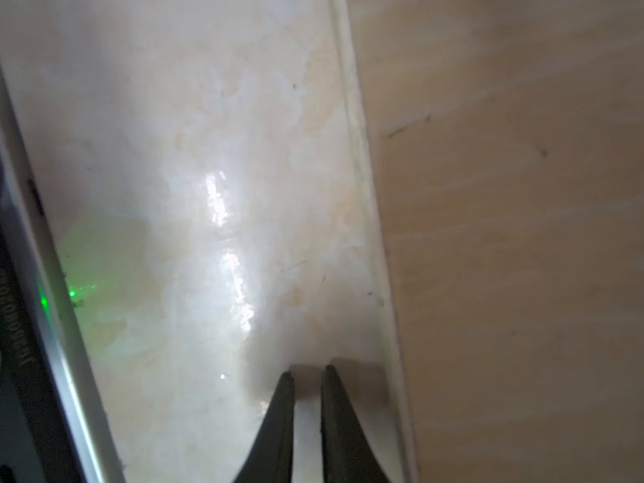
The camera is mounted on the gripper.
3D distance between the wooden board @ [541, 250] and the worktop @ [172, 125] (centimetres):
12.7
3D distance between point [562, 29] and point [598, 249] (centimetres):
6.3
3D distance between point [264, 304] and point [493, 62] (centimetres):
10.1
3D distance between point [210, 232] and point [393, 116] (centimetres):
7.0
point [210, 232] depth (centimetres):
9.2
